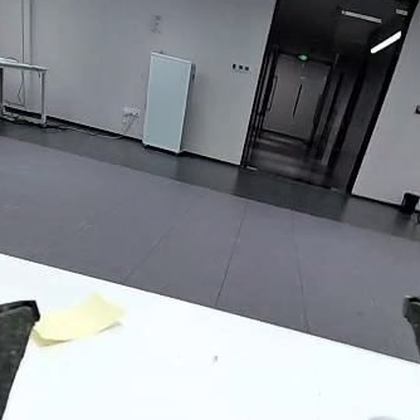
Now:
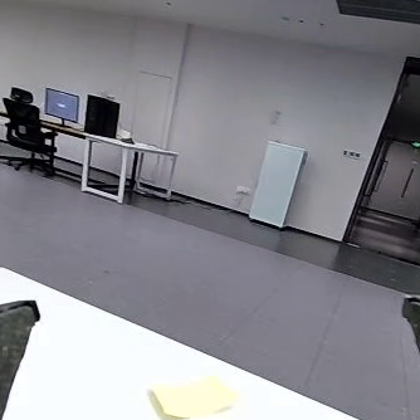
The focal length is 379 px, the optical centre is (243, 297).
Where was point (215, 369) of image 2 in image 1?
[101, 290]
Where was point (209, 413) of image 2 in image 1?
[96, 331]
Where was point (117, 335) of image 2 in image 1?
out of view
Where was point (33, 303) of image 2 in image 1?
on the gripper
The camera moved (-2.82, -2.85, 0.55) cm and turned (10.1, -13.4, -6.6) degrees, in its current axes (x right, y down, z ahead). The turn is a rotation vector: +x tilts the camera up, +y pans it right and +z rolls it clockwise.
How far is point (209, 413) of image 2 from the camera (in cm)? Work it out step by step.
In image 1: (96, 331)
Lens distortion: small
With the camera's turn undone = (96, 331) rotated by (-10.1, 13.4, 6.6) degrees = (182, 384)
Shift in y = 384 - 413 = -29 px
Pixels from centre = 384 - 297 = 87 px
Depth = (focal length * move down - pixels from centre * move ahead) / shift = (379 * (-2.85) - 87 * 0.55) / (-29) = (-1080.15 - 47.85) / (-29) = -1128 / (-29) = 38.9 cm
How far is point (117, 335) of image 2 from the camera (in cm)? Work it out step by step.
In image 1: out of view, so can't triangulate
Depth by eye ~ 50.7 cm
